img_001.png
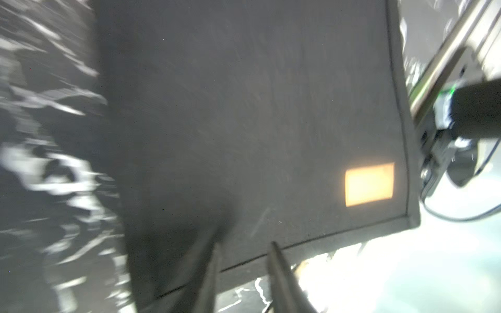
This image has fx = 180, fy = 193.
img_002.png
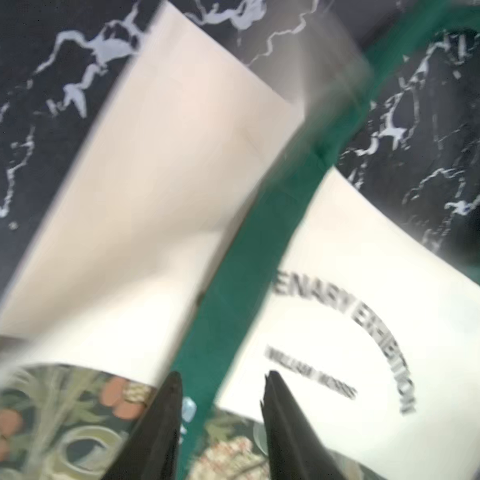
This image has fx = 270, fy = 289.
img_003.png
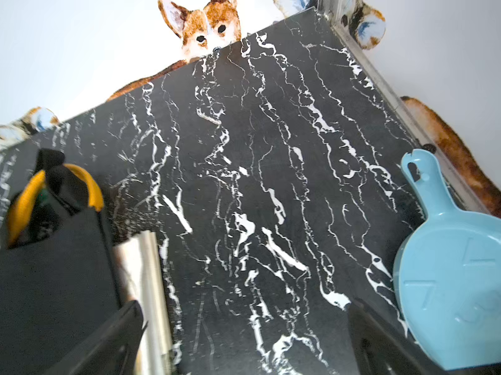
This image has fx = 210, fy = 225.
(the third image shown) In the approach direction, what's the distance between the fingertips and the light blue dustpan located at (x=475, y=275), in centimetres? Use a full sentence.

Along the tool axis, the light blue dustpan located at (x=475, y=275) sits beyond the tool tip by 9.8 cm.

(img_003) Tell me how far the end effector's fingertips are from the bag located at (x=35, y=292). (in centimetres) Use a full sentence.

From the fingertips, the distance to the bag located at (x=35, y=292) comes to 37.1 cm.

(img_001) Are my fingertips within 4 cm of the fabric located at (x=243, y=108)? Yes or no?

no

